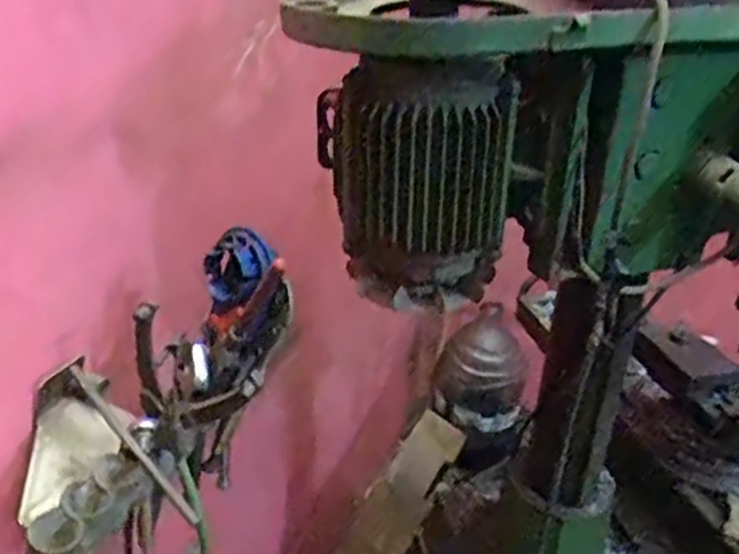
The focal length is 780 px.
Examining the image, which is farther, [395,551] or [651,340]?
[395,551]

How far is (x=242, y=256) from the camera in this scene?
70.4 cm

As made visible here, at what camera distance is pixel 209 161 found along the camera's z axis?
956 millimetres

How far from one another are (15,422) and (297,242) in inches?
31.69

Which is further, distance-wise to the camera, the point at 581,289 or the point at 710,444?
the point at 710,444

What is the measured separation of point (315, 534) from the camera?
1.443m

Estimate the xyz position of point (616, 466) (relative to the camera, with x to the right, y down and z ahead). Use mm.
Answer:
(359, 275, 1128)

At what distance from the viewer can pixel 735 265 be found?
96.4 centimetres

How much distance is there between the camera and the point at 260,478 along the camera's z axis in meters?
1.403

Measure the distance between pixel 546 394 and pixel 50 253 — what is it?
60.8 centimetres

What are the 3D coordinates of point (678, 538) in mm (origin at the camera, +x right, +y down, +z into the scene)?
(445, 377, 1119)

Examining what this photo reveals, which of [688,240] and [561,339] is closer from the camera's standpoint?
[561,339]

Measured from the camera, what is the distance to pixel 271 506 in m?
1.426

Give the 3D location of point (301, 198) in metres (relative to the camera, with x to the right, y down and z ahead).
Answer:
(-0.119, -0.138, 1.371)

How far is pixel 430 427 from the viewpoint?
155.9cm

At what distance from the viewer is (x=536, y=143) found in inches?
27.85

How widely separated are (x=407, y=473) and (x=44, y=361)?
929 millimetres

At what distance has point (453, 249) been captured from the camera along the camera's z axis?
0.708m

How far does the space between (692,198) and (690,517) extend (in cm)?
51.1

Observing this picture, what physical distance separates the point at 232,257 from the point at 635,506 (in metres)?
0.741

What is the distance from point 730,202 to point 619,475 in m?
0.506

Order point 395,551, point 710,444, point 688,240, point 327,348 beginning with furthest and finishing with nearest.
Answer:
point 327,348, point 395,551, point 710,444, point 688,240

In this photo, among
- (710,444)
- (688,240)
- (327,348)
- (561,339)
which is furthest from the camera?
(327,348)
